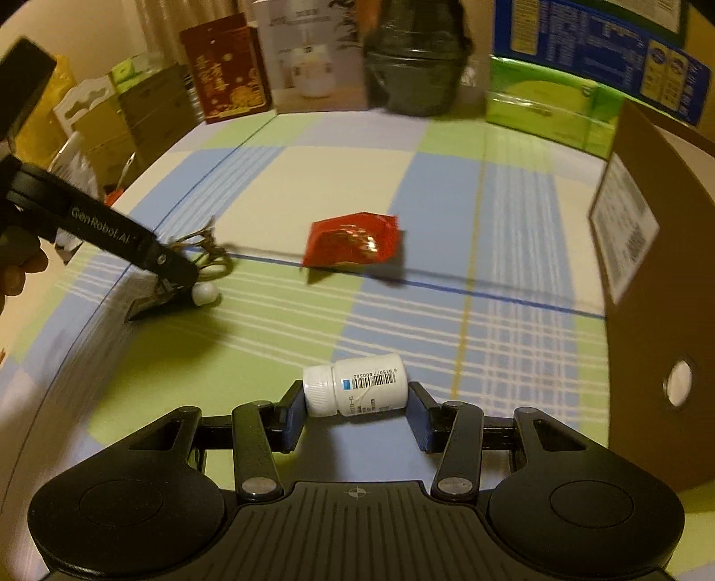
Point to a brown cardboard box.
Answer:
[657,286]

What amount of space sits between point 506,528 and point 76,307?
1.132 feet

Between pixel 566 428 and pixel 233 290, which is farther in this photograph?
pixel 233 290

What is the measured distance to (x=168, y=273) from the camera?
16.7 centimetres

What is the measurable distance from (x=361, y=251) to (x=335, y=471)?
0.127 m

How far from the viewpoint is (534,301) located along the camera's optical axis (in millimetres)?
193

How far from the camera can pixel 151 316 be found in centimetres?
21.6

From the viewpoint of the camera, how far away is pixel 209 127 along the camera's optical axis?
16.64 inches

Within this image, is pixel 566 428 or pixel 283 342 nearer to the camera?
pixel 566 428

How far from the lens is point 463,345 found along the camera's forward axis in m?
0.182

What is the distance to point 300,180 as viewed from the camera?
0.968 ft

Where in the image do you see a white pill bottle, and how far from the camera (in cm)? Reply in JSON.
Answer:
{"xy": [357, 389], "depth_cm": 13.0}

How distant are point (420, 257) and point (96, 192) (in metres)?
1.056

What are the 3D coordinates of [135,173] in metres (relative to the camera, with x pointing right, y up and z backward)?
(-0.703, 0.436, -0.837)

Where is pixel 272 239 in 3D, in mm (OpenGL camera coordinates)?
(-64, 54, -250)

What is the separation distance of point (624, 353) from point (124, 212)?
47.8cm

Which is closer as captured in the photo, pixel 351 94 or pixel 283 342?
pixel 283 342

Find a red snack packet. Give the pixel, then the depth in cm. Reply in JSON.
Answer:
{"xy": [352, 241], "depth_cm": 20.5}

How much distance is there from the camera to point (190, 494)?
5.0 centimetres

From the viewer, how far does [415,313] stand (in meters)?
0.198
